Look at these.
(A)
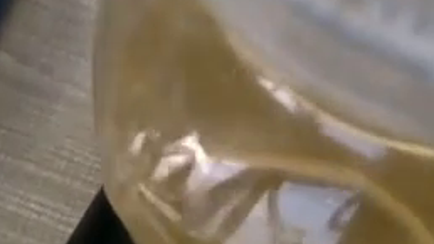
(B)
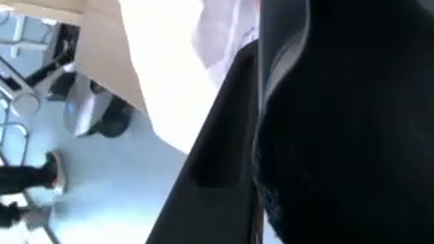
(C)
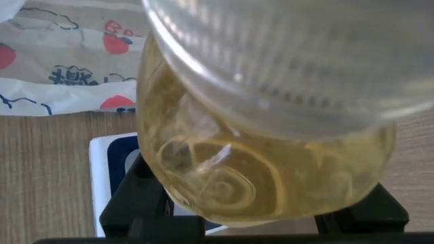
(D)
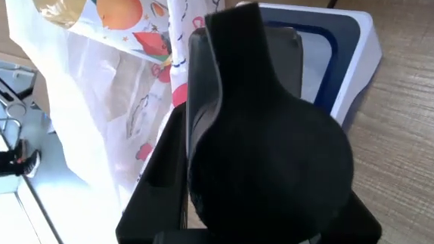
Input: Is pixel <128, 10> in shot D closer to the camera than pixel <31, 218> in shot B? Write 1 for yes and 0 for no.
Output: 1
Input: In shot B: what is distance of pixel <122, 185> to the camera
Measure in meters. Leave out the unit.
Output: 2.127
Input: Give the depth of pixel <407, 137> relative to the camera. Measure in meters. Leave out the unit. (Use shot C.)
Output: 0.259
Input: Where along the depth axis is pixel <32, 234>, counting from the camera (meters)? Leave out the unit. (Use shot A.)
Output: 0.192
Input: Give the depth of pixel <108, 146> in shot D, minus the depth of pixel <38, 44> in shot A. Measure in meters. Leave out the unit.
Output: 0.056
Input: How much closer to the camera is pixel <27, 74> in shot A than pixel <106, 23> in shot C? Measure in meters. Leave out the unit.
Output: 0.050
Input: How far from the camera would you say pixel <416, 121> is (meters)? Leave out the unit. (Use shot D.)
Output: 0.164
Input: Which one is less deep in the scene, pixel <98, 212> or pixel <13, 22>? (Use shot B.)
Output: pixel <98, 212>
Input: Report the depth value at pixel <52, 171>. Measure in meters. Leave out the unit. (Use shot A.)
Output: 0.194
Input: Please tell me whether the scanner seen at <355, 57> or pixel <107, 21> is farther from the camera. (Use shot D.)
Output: pixel <107, 21>
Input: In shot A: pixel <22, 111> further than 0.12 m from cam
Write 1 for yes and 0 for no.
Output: 1
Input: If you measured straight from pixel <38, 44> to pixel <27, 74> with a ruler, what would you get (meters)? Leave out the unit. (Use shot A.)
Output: 0.011
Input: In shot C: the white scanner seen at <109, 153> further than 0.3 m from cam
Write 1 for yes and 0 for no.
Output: 0
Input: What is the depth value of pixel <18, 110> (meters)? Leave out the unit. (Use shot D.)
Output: 1.556
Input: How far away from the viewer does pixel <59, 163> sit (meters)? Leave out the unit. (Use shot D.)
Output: 1.944
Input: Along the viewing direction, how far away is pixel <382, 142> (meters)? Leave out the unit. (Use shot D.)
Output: 0.172
